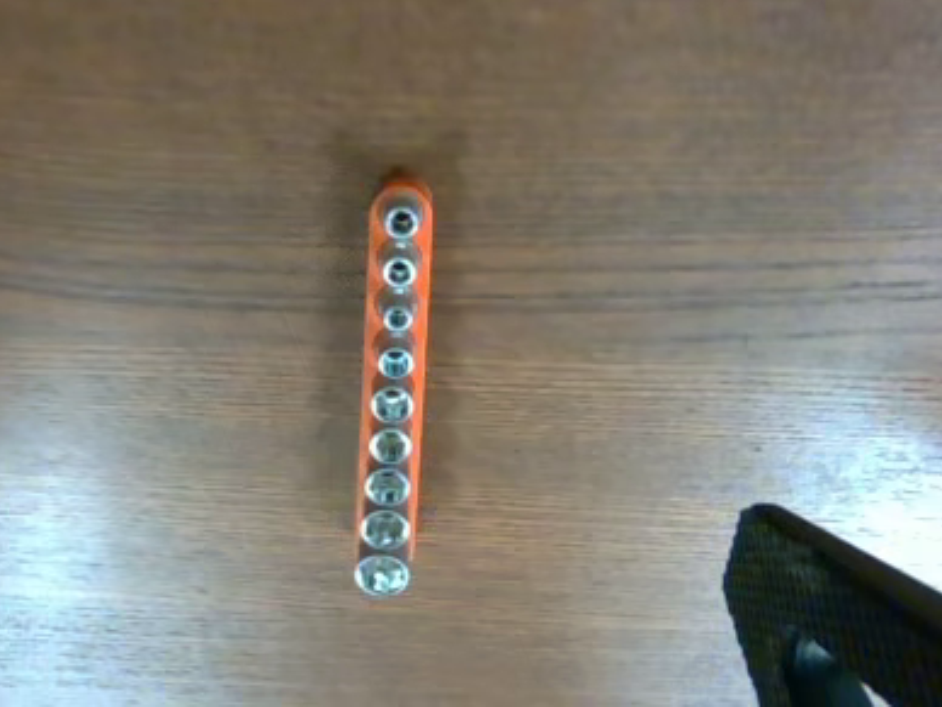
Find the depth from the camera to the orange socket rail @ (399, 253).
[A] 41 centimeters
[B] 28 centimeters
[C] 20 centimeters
C
